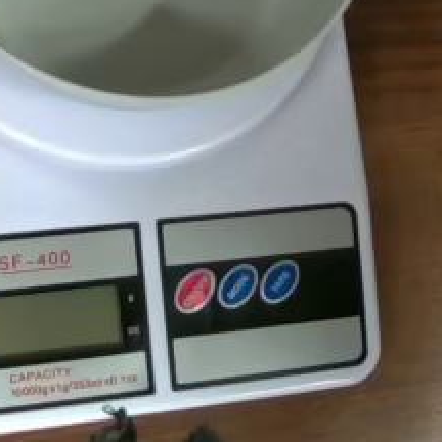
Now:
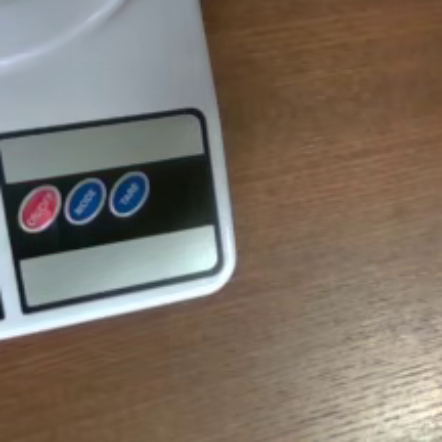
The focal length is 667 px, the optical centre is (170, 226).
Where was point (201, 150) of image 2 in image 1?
[351, 242]
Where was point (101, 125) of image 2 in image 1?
[257, 215]
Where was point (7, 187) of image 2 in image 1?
[166, 268]
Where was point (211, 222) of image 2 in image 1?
[358, 313]
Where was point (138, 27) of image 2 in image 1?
[296, 124]
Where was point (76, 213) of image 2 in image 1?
[229, 297]
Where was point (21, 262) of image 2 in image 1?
[174, 341]
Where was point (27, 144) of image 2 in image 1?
[188, 229]
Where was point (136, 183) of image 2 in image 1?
[286, 271]
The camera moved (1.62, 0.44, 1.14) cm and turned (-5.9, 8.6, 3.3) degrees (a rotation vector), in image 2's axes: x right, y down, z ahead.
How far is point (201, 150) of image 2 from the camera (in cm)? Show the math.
In image 1: (351, 242)
Lens distortion: small
Without the rotation = (351, 242) rotated by (5.9, -8.6, -3.3) degrees = (246, 166)
Shift in x = 246 - 201 = 45 px
Pixels from centre = 246 - 170 = 76 px
Depth = (focal length · move right - pixels from centre · move ahead) / shift = (667 · 1.62 - 76 · 1.14) / 45 = (1080.54 - 86.64) / 45 = 993.9 / 45 = 22.1 cm
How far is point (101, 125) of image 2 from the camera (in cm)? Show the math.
In image 1: (257, 215)
Lens distortion: small
Without the rotation = (257, 215) rotated by (5.9, -8.6, -3.3) degrees = (154, 144)
Shift in x = 154 - 101 = 53 px
Pixels from centre = 154 - 170 = -16 px
Depth = (focal length · move right - pixels from centre · move ahead) / shift = (667 · 1.62 - (-16) · 1.14) / 53 = (1080.54 - (-18.24)) / 53 = 1098.78 / 53 = 20.7 cm
